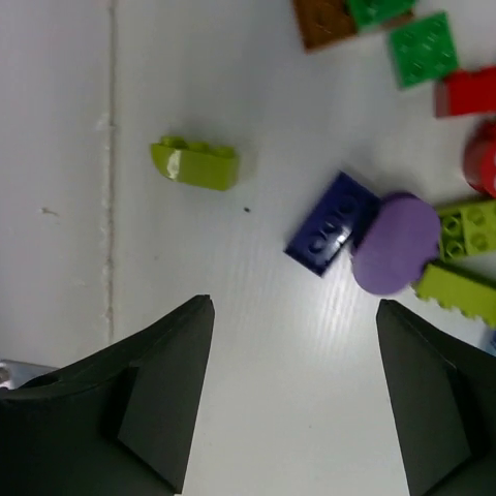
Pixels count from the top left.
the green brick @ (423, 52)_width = 3.3 cm.
